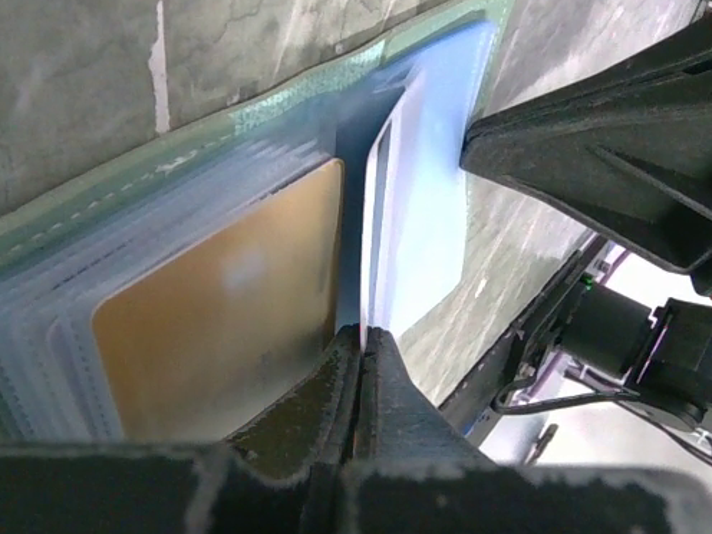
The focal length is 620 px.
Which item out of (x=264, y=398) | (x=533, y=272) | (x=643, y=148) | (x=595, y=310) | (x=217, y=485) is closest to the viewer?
(x=217, y=485)

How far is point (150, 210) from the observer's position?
3.79 inches

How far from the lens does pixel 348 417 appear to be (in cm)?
9.1

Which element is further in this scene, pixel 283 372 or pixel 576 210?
pixel 576 210

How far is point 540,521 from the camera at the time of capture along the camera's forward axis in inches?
1.23

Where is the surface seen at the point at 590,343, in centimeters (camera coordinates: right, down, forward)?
(17.9, 5.8, 46.1)

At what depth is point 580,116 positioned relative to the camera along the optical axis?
16.6 centimetres

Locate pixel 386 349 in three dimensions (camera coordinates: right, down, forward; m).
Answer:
(0.006, 0.016, 0.124)

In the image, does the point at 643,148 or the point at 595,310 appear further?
the point at 595,310

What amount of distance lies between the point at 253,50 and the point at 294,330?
0.192 feet

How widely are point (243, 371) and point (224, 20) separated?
6.5 cm

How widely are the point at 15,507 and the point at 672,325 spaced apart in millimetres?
472

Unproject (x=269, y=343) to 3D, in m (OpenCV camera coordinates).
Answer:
(-0.018, 0.016, 0.129)

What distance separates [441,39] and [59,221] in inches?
4.01

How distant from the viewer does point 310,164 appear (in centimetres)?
12.0

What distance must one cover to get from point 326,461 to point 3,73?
0.197ft

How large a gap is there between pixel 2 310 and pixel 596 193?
16.1cm

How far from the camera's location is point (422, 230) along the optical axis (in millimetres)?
188

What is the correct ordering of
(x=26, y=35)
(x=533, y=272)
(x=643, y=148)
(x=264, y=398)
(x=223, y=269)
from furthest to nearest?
1. (x=533, y=272)
2. (x=643, y=148)
3. (x=264, y=398)
4. (x=223, y=269)
5. (x=26, y=35)

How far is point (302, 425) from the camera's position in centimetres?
8.7

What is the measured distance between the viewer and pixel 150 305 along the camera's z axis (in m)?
0.09

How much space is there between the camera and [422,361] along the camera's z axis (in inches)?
10.46

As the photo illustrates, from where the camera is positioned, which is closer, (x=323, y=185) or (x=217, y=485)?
(x=217, y=485)
